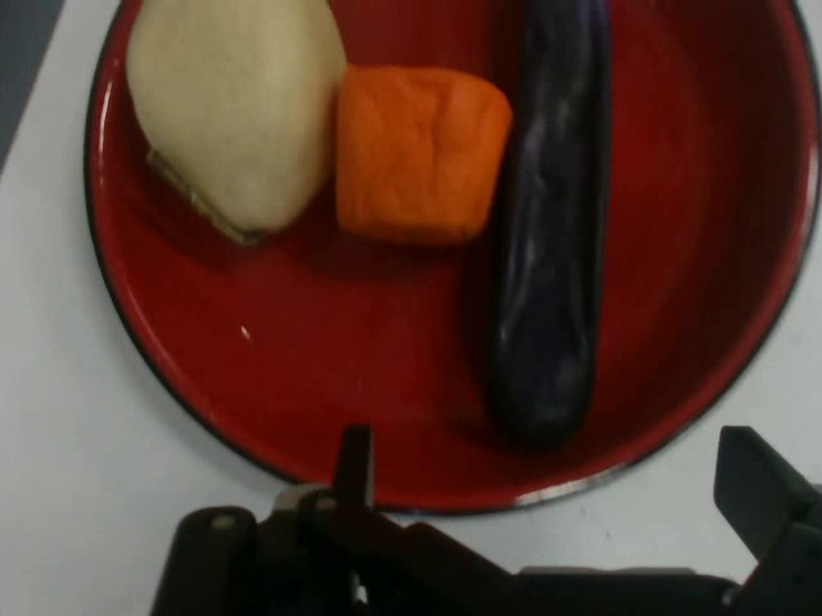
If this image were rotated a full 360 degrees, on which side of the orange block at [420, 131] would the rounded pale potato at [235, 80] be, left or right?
left
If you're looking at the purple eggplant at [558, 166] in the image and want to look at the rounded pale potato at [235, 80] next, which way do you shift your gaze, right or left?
left
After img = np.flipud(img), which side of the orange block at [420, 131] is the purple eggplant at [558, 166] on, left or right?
right
